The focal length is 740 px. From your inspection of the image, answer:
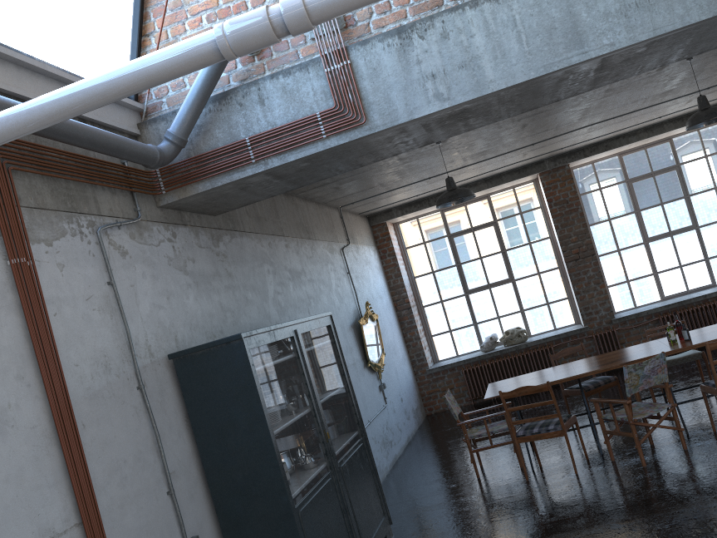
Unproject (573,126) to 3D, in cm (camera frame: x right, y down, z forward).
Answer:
(309, -204, 1053)

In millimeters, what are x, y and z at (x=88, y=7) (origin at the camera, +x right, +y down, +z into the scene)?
(-1887, -1823, 5265)

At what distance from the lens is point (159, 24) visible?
586 cm

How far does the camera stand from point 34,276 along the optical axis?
13.3ft

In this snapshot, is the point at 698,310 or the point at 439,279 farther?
the point at 439,279

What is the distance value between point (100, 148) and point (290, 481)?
258 cm

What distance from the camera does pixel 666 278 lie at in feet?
44.2

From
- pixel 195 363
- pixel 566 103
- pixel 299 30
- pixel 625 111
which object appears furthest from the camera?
pixel 625 111

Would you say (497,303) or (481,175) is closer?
(481,175)

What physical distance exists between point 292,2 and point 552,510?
5613 millimetres

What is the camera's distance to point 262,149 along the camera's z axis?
5.57 m

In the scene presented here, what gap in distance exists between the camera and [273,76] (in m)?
5.55

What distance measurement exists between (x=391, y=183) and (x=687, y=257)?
6.18m

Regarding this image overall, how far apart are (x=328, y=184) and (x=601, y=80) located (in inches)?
173

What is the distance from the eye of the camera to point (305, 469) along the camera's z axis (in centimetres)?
553

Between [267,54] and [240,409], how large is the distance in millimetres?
2665

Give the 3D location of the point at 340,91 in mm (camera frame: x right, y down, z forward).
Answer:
(-132, -1299, 5431)

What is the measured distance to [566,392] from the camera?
30.6 feet

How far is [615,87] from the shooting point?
8648mm

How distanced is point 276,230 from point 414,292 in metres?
6.41

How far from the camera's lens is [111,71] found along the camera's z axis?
7.57ft

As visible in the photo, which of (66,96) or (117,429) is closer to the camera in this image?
(66,96)

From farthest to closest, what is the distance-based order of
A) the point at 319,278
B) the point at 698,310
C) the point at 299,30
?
the point at 698,310 > the point at 319,278 > the point at 299,30
